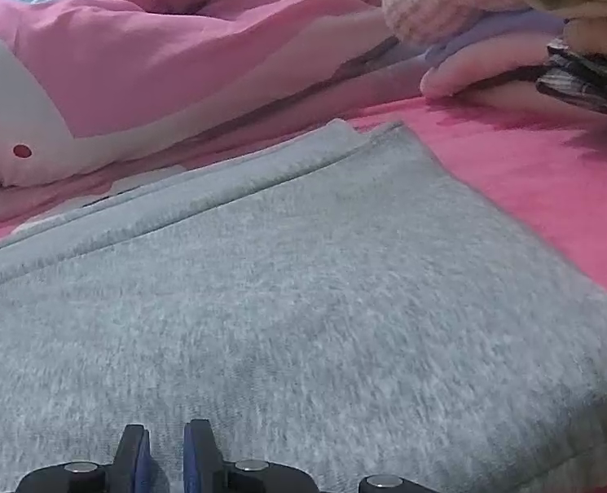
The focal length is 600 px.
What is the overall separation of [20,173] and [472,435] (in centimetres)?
65.5

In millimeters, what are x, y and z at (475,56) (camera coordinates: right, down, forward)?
(143, -152, 460)

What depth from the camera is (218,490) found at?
9.3 cm

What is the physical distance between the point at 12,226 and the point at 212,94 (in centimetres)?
27.4

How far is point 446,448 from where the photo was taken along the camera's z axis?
0.356 feet

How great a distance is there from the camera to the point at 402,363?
0.447ft

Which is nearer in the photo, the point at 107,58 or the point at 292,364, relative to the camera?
the point at 292,364

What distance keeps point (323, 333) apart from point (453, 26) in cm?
38.2

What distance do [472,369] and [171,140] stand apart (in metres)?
0.55

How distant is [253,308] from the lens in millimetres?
181

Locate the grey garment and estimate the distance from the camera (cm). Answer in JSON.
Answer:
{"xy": [257, 292], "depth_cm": 19.2}

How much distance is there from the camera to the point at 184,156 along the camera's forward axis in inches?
25.42

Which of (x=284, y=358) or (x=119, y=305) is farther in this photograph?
(x=119, y=305)

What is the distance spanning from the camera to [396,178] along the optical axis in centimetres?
25.5

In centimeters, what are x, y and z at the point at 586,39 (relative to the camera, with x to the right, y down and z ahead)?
(14.4, -10.2, 26.6)

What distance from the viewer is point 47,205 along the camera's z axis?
26.19 inches

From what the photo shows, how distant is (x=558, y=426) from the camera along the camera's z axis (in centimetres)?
10.2

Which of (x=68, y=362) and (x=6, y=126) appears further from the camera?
(x=6, y=126)
